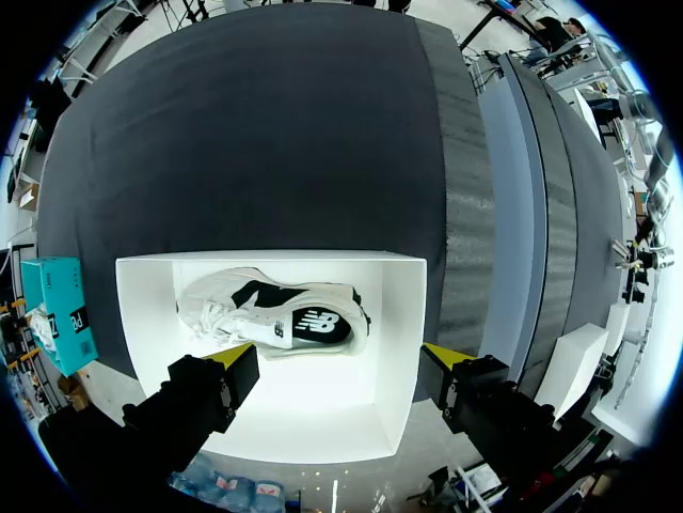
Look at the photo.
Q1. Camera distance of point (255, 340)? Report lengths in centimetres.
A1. ~26.0 cm.

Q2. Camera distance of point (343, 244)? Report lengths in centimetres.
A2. ~34.8 cm.

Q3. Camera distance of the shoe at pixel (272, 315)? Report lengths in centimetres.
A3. ~25.7 cm.

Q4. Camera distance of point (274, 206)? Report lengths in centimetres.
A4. ~33.2 cm.

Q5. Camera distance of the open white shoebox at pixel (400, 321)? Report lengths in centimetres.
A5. ~28.3 cm.

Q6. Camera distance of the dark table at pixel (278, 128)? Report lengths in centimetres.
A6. ~31.9 cm.

